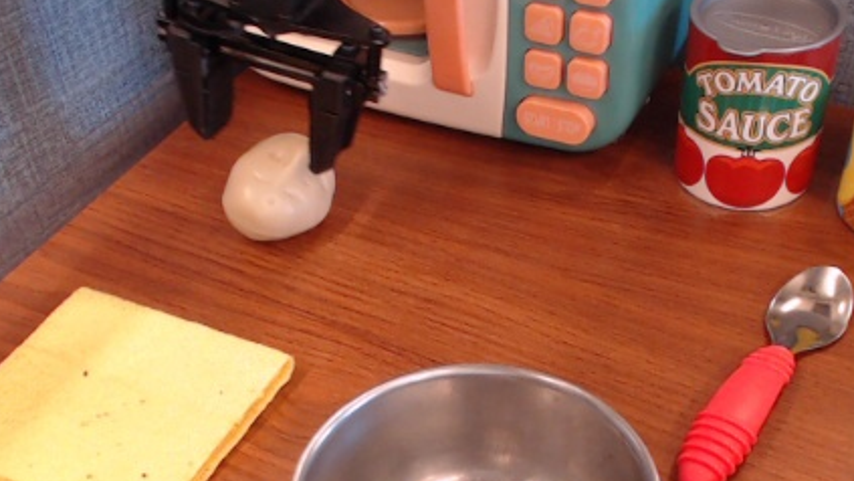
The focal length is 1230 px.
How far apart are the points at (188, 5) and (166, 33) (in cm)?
1.7
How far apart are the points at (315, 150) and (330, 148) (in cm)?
0.7
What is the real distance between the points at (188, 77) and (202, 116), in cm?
1.9
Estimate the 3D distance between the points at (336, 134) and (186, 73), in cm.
6.9
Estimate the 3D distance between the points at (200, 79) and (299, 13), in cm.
5.6
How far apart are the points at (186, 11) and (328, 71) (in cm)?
6.8
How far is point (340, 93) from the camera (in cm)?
50.1
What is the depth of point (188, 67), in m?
0.517
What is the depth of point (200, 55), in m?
0.514
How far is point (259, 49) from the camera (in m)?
0.511
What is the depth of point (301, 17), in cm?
49.5
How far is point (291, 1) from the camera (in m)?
0.486
